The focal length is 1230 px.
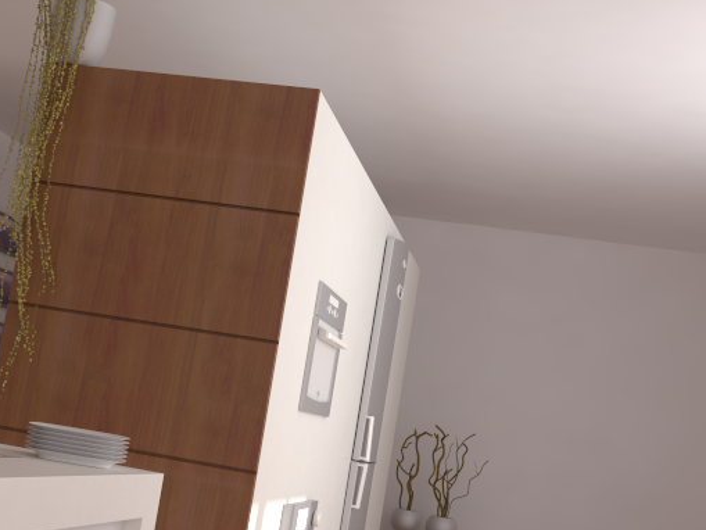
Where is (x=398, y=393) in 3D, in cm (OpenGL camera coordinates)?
(26, -75, -724)

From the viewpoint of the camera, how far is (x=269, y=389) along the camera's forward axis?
3.72 metres

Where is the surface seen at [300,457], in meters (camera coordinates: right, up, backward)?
(-0.19, -0.69, -4.38)

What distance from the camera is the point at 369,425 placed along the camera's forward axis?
18.6ft

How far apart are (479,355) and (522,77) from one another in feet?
11.6

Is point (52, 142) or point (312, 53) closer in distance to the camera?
point (52, 142)

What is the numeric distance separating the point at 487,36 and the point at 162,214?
1.53 m

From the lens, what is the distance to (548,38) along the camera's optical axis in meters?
4.60

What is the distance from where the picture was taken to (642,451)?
812cm

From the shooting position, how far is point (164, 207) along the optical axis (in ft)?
12.7

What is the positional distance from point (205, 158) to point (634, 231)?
4567 mm

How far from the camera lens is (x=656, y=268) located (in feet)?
27.2

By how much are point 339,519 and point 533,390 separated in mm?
3016

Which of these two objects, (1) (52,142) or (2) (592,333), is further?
(2) (592,333)

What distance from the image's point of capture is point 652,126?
5537mm

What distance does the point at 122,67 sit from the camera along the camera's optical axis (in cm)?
582

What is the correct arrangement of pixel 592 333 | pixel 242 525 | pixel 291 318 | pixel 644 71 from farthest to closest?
pixel 592 333 > pixel 644 71 > pixel 291 318 > pixel 242 525

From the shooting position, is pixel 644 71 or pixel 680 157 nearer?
pixel 644 71

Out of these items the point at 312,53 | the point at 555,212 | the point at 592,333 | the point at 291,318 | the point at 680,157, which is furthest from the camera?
the point at 592,333

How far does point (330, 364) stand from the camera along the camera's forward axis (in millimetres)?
4703

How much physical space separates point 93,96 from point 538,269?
4940 mm

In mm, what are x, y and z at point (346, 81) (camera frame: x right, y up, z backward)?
(-35, 814, -5510)

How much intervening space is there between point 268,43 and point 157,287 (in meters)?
1.66
